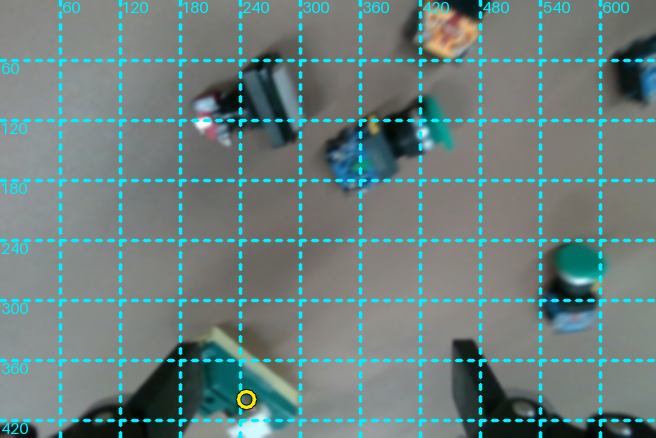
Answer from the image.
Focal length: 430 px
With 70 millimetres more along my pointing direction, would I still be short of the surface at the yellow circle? yes
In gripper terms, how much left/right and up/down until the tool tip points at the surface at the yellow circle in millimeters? 81 millimetres to the left, 140 millimetres down
